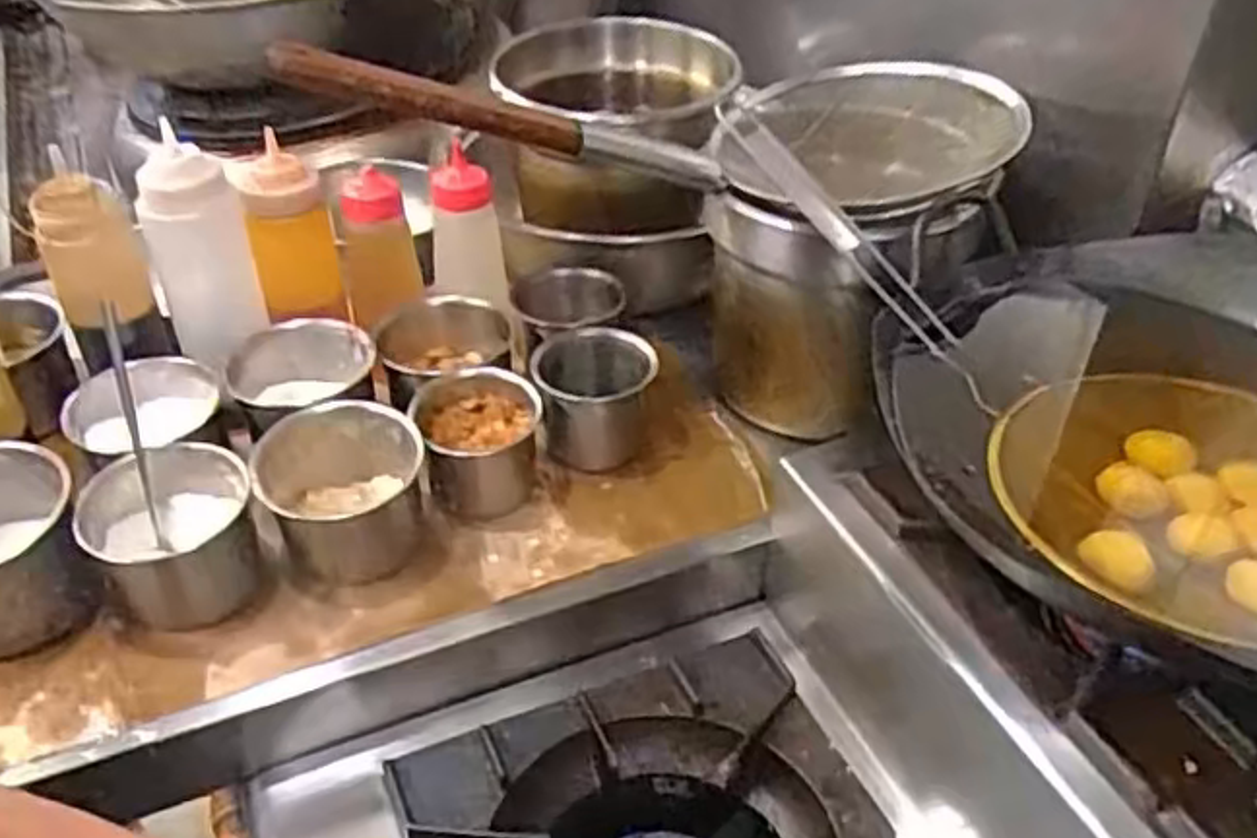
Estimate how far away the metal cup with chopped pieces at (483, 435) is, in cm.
85.8
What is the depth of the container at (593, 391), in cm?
90.0
